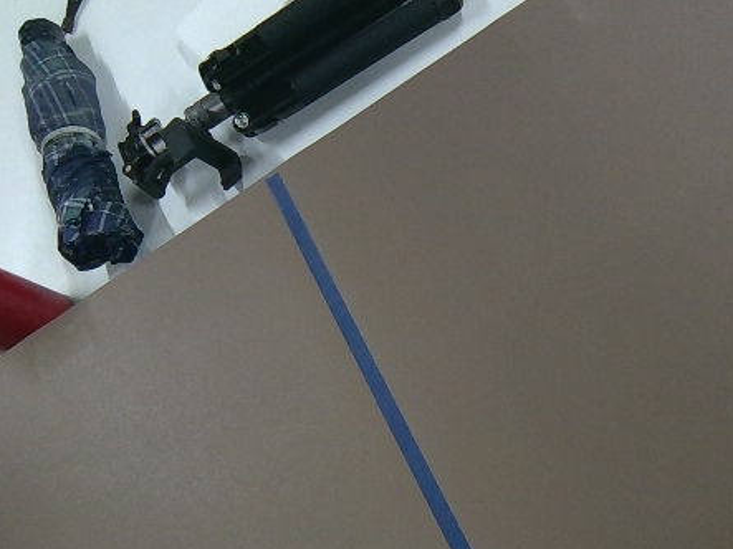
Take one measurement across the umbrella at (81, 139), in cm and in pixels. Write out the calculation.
True size ≈ 5.0 cm
Endpoints: (41, 150), (105, 134)
Size in pixels = sqrt((105 - 41)^2 + (150 - 134)^2) = 66 px
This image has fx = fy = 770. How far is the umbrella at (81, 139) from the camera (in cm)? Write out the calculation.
Depth = focal length * true size / size in pixels = 770 * 5.0 / 66 = 58.3 cm
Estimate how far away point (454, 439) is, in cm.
42.8
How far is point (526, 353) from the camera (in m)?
0.426
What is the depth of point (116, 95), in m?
0.658
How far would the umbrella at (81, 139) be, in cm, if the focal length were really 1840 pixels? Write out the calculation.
Depth = focal length * true size / size in pixels = 1840 * 5.0 / 66 = 139.4 cm
